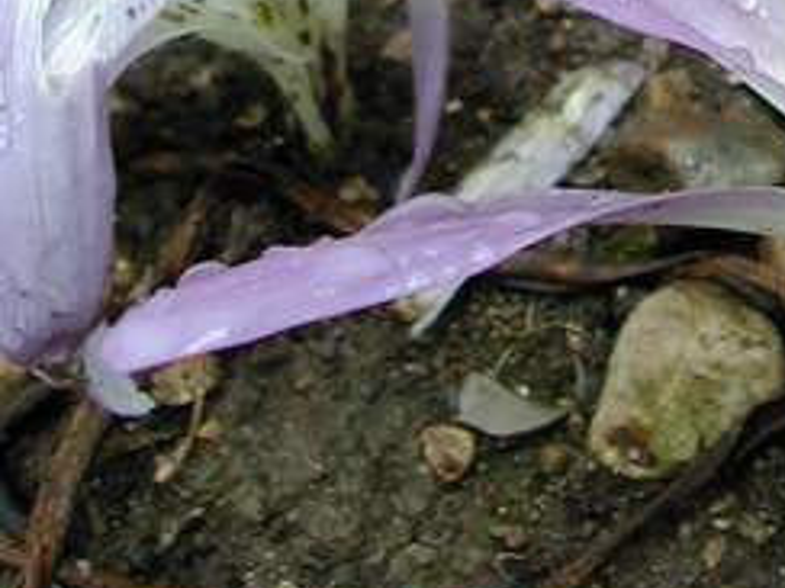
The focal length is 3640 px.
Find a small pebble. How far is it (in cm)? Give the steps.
Position in the image: (683, 377)
Endpoints: (603, 461), (754, 306)
Size in pixels = √((754 - 603)² + (461 - 306)²) = 216 px
Real size ≈ 1.2 cm
Depth = focal length × real size / size in pixels = 3640 × 1.2 / 216 = 20.2 cm
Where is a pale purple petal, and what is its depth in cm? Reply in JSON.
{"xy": [471, 249], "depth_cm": 17.8}
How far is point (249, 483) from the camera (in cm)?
20.8
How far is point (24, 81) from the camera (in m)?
0.193
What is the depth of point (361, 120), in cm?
22.6
